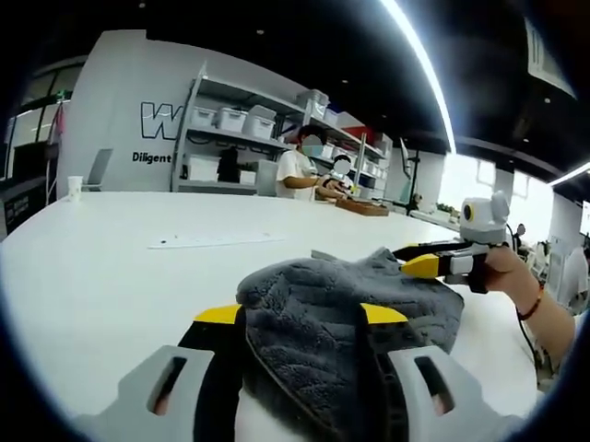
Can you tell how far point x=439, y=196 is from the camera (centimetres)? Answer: 445.4 cm, roughly.
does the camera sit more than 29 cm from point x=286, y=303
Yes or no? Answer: No
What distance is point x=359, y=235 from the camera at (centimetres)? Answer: Roughly 60.3 cm.
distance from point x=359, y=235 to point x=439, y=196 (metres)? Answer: Roughly 5.453 m.
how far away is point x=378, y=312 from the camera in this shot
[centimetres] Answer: 9.5 cm.
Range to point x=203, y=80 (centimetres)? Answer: Point x=203, y=80 sits about 142.8 cm away.
